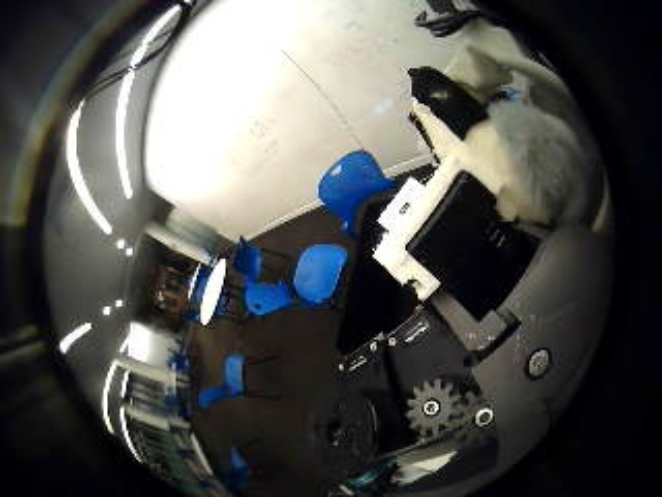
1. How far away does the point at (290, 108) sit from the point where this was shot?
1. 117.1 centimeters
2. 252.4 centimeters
1. 117.1 centimeters
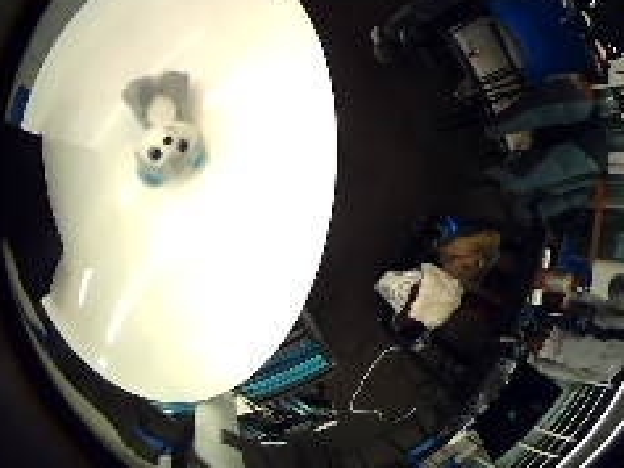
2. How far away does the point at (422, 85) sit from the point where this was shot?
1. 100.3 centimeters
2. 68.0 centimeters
1. 100.3 centimeters
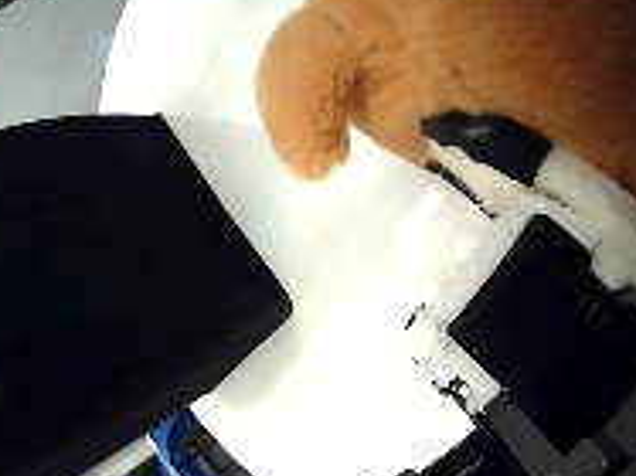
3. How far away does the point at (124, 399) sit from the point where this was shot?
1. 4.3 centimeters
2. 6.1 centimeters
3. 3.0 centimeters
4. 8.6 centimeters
4. 8.6 centimeters
